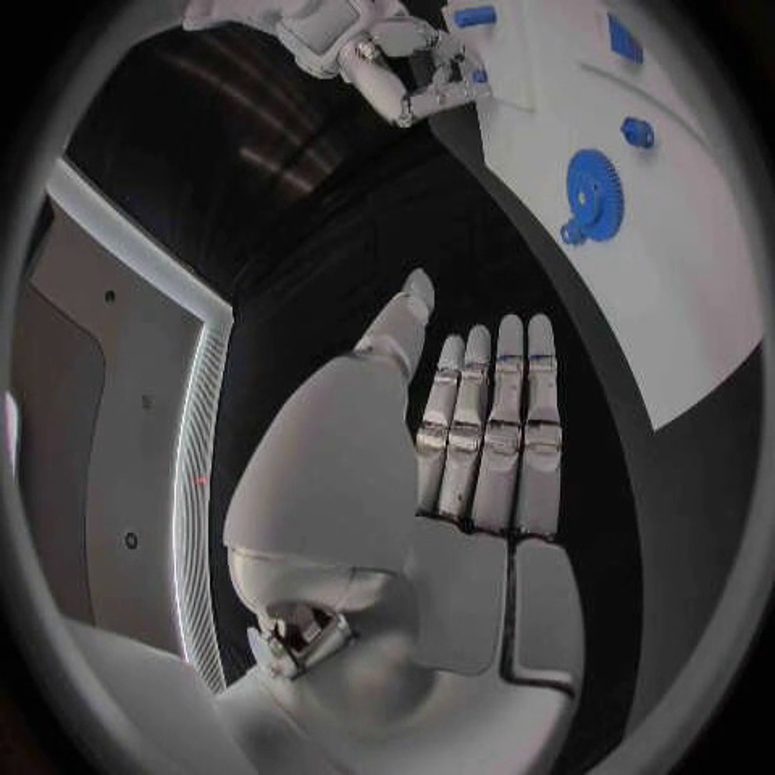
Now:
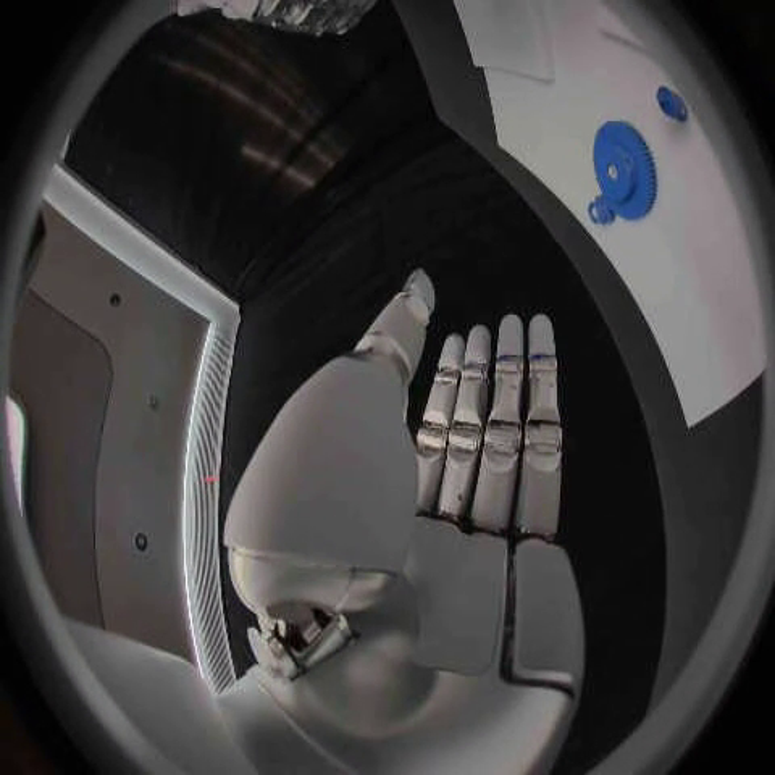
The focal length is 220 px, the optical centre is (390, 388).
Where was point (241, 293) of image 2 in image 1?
[235, 294]
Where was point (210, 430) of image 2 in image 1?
[202, 430]
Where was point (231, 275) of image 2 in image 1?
[226, 276]
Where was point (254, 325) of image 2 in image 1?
[247, 327]
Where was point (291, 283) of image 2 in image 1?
[285, 287]
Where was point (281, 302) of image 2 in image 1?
[275, 305]
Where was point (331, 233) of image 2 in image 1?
[326, 239]
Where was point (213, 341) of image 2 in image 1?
[207, 340]
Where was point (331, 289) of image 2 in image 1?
[325, 295]
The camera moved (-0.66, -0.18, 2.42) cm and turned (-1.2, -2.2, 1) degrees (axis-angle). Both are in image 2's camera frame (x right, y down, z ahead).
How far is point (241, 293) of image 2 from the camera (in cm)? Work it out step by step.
In image 1: (235, 294)
Lens distortion: too large to triangulate
Depth by eye ≈ 166.4 cm
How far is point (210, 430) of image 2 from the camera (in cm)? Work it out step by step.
In image 1: (202, 430)
Lens distortion: too large to triangulate
Depth by eye ≈ 132.9 cm
